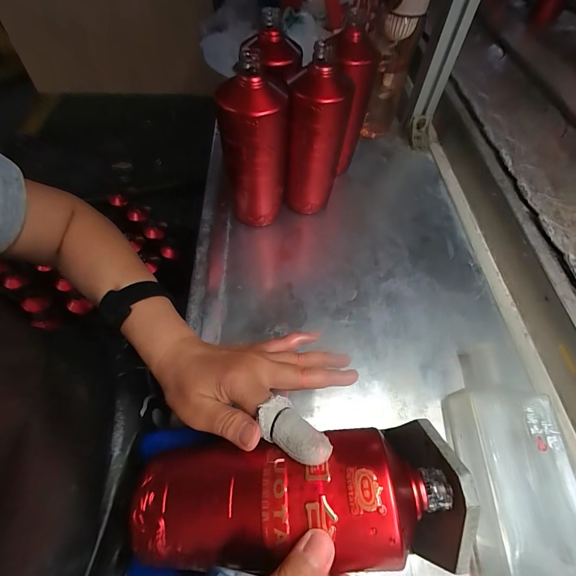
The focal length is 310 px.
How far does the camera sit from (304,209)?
0.495m

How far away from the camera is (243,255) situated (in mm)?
460

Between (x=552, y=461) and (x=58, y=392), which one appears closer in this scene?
(x=58, y=392)

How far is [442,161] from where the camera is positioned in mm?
693

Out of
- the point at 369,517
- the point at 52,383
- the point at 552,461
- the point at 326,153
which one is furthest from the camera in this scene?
the point at 326,153

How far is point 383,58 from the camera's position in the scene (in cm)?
58.9

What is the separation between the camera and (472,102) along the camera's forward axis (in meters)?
0.700

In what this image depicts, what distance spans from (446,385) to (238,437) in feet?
0.906

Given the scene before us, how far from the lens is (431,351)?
0.392m

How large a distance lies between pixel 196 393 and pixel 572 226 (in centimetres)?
59.8

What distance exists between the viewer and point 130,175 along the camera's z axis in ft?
5.194

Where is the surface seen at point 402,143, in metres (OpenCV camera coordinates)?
(0.240, -0.304, 0.643)

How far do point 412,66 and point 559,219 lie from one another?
1.345 ft

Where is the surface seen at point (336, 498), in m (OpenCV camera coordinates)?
(0.030, 0.129, 0.187)

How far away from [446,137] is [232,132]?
0.546m

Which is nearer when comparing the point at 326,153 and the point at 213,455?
the point at 213,455

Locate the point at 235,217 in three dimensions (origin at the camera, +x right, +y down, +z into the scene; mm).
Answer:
(-83, -112, 486)

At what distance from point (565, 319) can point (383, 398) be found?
10.10 inches

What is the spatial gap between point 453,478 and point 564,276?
36.5 cm

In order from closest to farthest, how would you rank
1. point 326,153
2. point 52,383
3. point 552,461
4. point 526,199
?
point 52,383, point 552,461, point 326,153, point 526,199

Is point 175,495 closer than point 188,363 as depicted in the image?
Yes

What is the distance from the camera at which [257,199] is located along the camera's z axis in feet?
1.413

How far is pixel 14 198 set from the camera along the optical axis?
0.834ft
